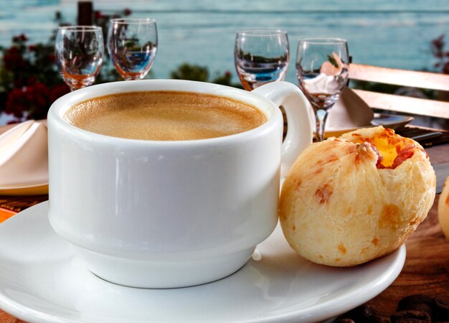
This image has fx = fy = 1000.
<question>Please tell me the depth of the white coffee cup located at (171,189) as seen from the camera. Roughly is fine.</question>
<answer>approximately 30 centimeters</answer>
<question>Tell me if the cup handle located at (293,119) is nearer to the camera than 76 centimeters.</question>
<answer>yes</answer>
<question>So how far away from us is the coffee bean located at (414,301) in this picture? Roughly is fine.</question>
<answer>approximately 33 centimeters</answer>
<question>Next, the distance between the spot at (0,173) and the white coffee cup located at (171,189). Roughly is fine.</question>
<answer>approximately 15 centimeters</answer>
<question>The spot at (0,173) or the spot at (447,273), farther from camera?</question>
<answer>the spot at (0,173)</answer>
